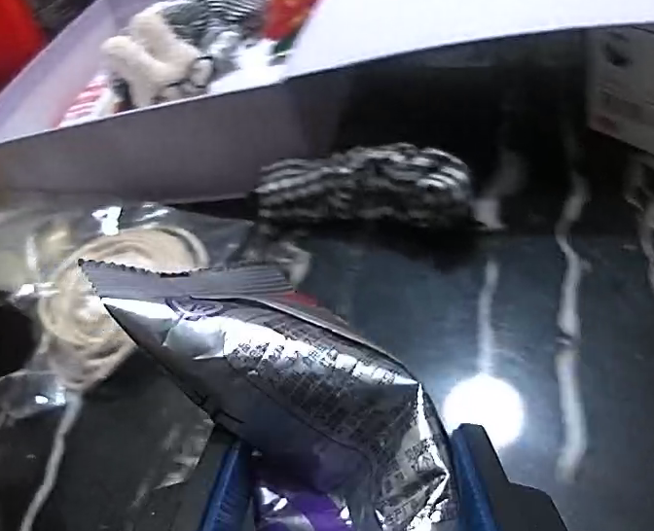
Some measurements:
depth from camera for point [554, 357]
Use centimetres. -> 18.4 cm
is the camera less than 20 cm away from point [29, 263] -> nope
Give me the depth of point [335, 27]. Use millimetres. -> 249 mm
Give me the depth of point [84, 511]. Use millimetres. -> 188 mm
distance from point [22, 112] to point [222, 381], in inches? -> 13.6 in
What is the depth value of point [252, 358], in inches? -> 3.9 in
